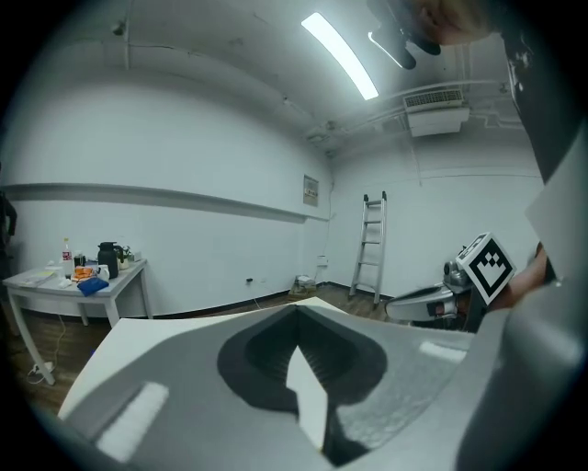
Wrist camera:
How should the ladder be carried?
Fold it closed and hold it by its side rails, keeping both ends clear of the walls.
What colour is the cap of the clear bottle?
Red.
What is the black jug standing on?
The black jug is on the white table at the left.
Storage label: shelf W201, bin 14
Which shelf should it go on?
It should go on shelf W201.
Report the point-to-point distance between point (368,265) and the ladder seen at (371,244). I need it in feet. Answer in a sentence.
My estimate is 1.3 feet.
